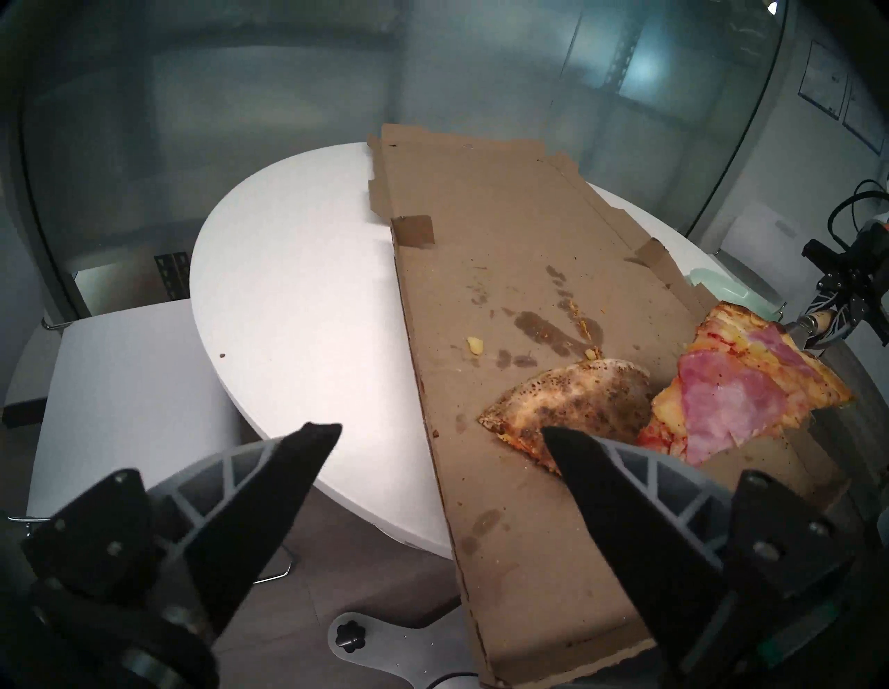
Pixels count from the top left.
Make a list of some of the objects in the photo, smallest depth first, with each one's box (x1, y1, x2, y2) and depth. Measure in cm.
folded pizza slice: [637, 302, 852, 465], 16.6 cm
folded pizza slice: [478, 359, 653, 474], 27.7 cm
light green plastic container: [688, 268, 780, 321], 53.5 cm

